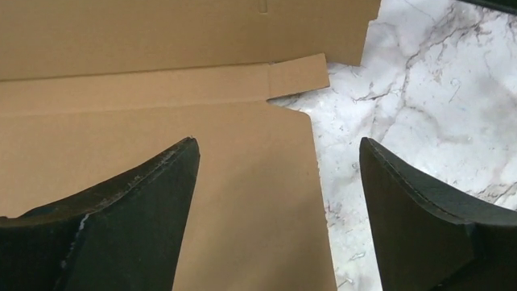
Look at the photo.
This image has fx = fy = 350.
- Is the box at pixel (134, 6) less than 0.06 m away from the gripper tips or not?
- no
